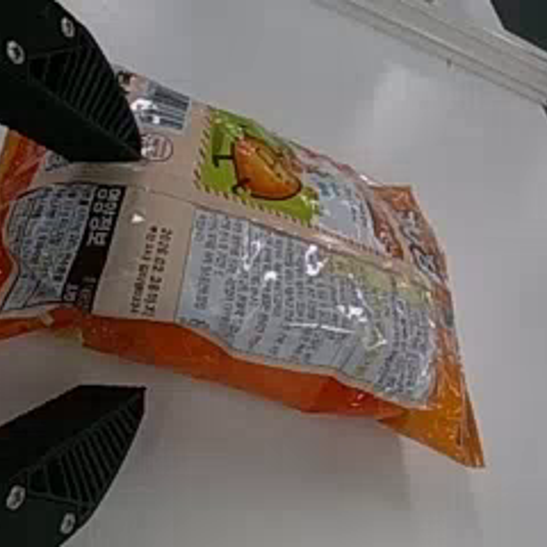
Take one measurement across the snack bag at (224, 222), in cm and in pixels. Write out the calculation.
Physical size: about 11.6 cm
Endpoints: (196, 377), (244, 119)
Apparent size = sqrt((244 - 196)^2 + (377 - 119)^2) = 262 px
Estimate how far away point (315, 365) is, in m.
0.190
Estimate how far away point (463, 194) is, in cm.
40.3
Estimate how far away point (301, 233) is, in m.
0.202
